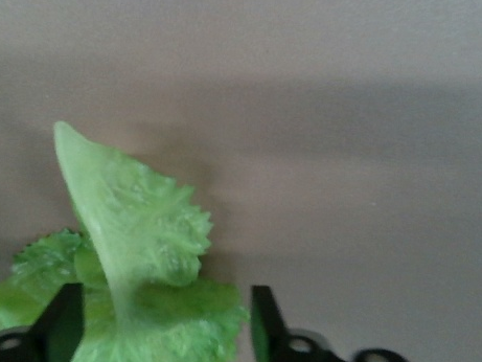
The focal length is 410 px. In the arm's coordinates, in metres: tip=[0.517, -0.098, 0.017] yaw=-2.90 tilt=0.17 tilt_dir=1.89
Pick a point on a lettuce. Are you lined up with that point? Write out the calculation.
Lettuce: pixel (136, 301)
Going straight down, the gripper lands at: (169, 303)
Gap right in the image ~ -0.013 m
Gap up in the image ~ 0.007 m
Image right, in the arm's axes = (cos(yaw), sin(yaw)) = (cos(-2.90), sin(-2.90)) = (-0.971, -0.239)
Image up, in the arm's axes = (-sin(yaw), cos(yaw)) = (0.239, -0.971)
Move = gap right * image right + gap up * image up = -0.013 * (-0.971, -0.239) + 0.007 * (0.239, -0.971) = (0.014, -0.004) m
Target = tip + move = (0.517, -0.098) + (0.014, -0.004) = (0.531, -0.102) m
Length of the move = sqrt(0.014**2 + (-0.004)**2) = 0.015 m
Lined up (within 0.02 m)? 0.015 < 0.02, so yes
